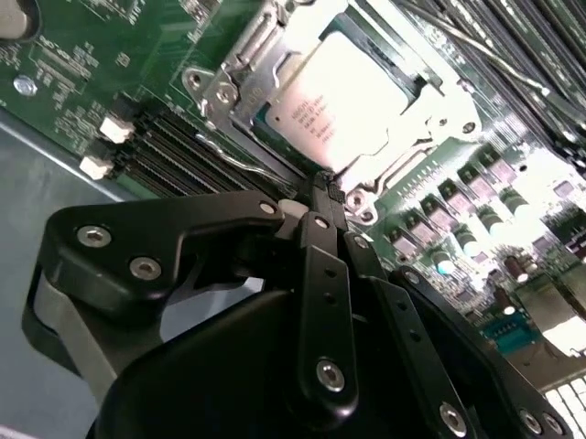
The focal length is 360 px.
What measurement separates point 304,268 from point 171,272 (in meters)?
0.033

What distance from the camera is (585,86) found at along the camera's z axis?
0.131 meters

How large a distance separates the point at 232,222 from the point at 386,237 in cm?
9.8

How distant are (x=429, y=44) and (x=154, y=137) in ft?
0.365

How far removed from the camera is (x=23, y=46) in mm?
137

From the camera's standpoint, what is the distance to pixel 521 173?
15.4 cm

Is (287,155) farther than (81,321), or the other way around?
(287,155)

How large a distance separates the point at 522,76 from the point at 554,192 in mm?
58

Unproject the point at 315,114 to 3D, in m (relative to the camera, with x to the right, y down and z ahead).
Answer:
(0.009, -0.039, 0.137)

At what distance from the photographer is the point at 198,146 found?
15.3 cm

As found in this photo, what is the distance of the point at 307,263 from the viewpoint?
0.305 feet

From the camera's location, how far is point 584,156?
13.3 centimetres

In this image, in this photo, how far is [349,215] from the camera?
16.7cm

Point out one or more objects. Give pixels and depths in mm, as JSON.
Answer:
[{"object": "cpu cover", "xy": [252, 69], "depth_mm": 131}, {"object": "thin metal locking lever", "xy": [240, 164], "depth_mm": 157}]

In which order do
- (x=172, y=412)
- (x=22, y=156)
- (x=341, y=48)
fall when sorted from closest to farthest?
1. (x=172, y=412)
2. (x=341, y=48)
3. (x=22, y=156)

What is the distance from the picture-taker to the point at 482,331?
20.4 centimetres

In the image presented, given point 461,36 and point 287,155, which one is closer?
point 461,36

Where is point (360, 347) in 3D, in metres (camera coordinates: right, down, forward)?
(0.016, 0.031, 0.086)
